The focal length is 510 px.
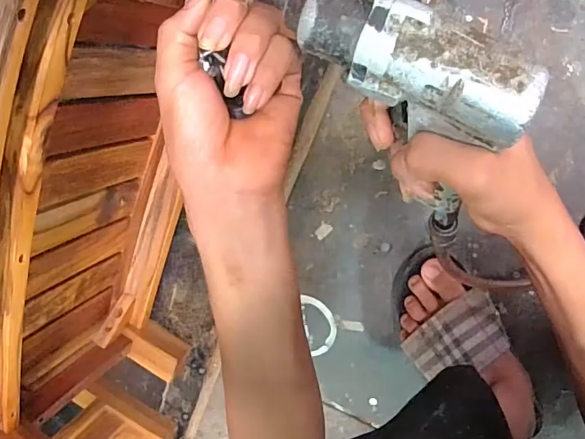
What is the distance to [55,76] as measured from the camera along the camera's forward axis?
11.78 inches

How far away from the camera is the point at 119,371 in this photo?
2.454 feet

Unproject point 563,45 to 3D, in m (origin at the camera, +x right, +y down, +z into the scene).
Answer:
(0.273, -0.183, 0.439)

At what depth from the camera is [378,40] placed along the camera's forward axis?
0.215 m

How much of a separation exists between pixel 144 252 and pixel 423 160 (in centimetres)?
44.4

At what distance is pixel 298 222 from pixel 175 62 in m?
0.350

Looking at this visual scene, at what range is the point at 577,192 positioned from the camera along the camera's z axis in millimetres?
470

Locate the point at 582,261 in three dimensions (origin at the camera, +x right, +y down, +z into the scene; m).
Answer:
(0.179, 0.022, 0.274)

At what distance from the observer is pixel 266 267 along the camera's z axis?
0.928 ft

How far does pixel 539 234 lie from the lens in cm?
26.9

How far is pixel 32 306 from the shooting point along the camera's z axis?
46.7 centimetres

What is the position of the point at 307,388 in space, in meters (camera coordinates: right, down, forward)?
(0.011, 0.118, 0.339)

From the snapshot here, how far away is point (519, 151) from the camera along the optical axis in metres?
0.251

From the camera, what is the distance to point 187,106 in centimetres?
24.7

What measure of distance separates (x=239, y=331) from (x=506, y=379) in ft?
0.995
